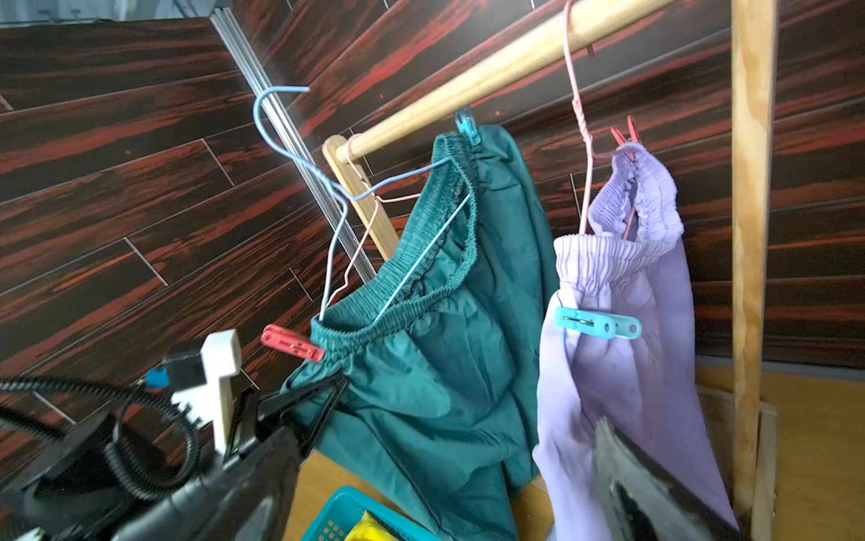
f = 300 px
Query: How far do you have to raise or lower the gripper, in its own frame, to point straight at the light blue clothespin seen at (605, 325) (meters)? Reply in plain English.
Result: The gripper's vertical error to the light blue clothespin seen at (605, 325), expressed in its own frame, is 0.021 meters down.
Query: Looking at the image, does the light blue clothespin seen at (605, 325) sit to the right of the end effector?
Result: yes
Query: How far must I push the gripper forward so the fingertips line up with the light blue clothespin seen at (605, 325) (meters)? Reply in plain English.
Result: The fingertips would draw even with the light blue clothespin seen at (605, 325) after a forward move of 0.084 meters.
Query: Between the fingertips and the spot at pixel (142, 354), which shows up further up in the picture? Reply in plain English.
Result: In the picture, the spot at pixel (142, 354) appears further up.
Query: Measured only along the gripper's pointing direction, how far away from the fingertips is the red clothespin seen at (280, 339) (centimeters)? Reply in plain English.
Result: For the fingertips to be even with the red clothespin seen at (280, 339), the arm must advance 15.9 centimeters.
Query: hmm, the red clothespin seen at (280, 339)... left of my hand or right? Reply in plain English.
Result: In this image, the red clothespin seen at (280, 339) sits on the gripper's left.
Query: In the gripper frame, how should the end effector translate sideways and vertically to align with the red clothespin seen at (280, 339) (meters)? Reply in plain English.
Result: In the end effector's frame, pointing the fingers straight at the red clothespin seen at (280, 339) calls for a shift of 0.147 meters left and 0.092 meters down.
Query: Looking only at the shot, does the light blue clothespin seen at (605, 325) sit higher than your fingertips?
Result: Yes.
